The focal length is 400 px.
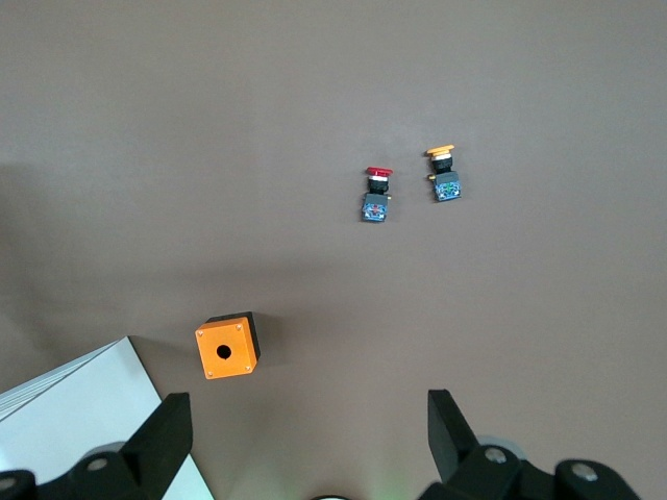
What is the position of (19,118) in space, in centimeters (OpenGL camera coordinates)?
(-48.2, 20.4, -60.9)

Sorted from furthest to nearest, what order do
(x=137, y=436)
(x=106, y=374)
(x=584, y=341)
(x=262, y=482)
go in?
1. (x=262, y=482)
2. (x=584, y=341)
3. (x=106, y=374)
4. (x=137, y=436)

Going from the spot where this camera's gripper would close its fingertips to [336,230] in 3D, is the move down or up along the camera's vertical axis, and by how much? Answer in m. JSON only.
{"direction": "up", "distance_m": 0.092}

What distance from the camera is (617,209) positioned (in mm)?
606

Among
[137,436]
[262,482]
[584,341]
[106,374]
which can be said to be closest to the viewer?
[137,436]

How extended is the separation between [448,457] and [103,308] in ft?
2.195

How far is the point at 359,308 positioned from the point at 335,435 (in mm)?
223

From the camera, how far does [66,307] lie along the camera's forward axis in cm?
65.0

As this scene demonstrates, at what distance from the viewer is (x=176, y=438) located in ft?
0.448

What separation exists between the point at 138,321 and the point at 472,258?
0.543 meters

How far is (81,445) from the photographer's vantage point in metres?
0.478

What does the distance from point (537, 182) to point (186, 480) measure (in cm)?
72.3

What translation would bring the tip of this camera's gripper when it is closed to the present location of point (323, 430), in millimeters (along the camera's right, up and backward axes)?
(-10, -239, -507)

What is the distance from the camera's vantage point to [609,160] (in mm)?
595

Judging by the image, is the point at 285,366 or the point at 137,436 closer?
the point at 137,436

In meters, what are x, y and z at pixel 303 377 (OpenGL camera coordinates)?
(-0.052, -0.206, -0.658)

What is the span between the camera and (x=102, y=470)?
0.101m

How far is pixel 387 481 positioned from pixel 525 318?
0.360 m

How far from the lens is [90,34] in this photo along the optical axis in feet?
1.935

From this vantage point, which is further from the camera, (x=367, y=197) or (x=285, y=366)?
(x=285, y=366)

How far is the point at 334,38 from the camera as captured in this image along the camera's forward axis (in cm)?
58.1

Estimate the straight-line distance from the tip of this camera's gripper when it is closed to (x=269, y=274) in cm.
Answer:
48.1

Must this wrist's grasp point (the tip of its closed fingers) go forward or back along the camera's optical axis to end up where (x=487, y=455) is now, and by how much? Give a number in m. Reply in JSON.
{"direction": "back", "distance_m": 0.059}

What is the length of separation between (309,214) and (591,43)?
476 millimetres

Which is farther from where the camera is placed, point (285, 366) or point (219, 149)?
point (285, 366)

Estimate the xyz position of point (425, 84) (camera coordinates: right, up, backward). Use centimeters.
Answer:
(13.1, 24.4, -58.7)

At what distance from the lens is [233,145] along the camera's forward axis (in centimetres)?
60.8
